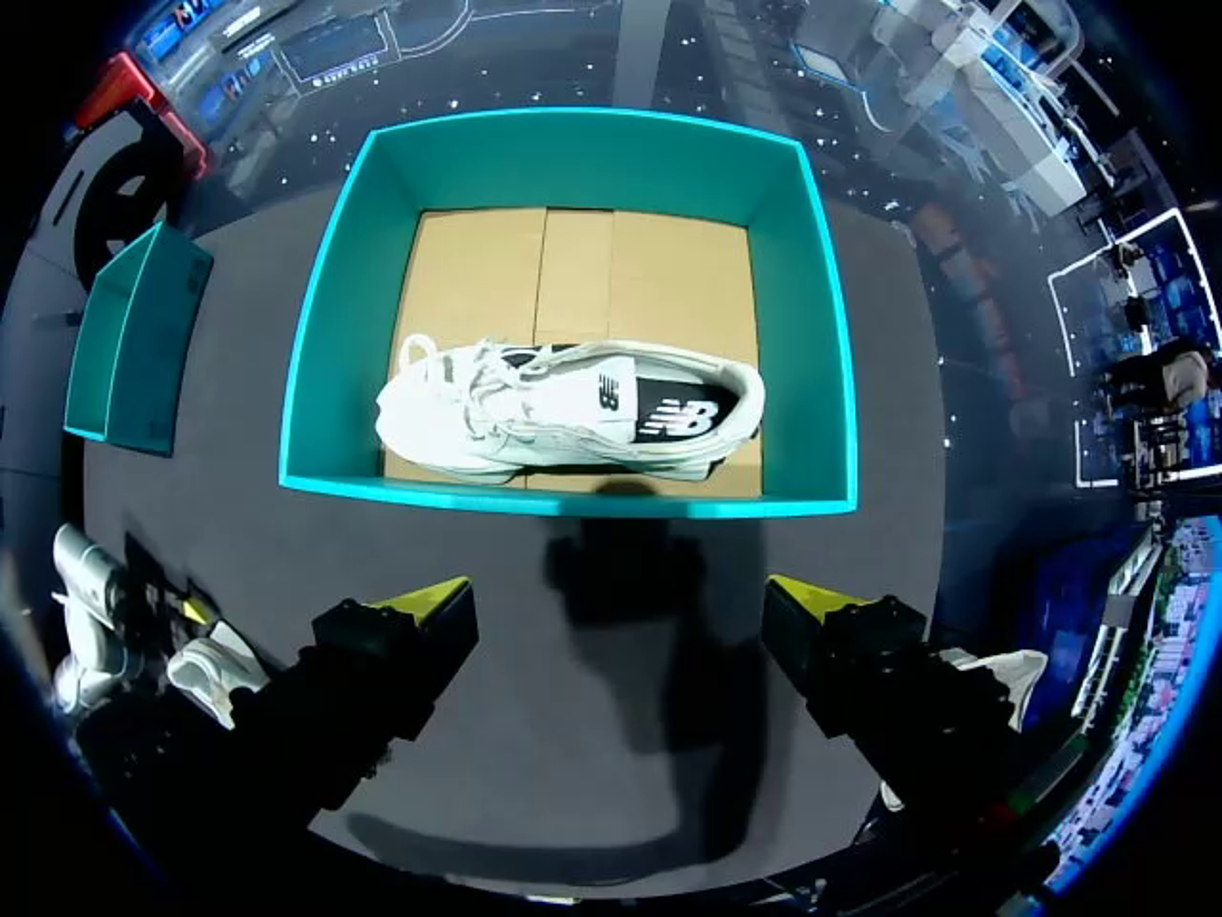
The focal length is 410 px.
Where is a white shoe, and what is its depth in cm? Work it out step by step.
Location: (568, 405)
Opposite edges: (568, 469), (571, 345)
Apparent span = sqrt((571 - 568)^2 + (469 - 345)^2) = 124 px
True span ≈ 7.9 cm
Depth = focal length * true span / apparent span = 410 * 7.9 / 124 = 26.1 cm
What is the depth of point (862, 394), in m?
0.38
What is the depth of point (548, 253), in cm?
36.0
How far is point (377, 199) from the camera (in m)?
0.26
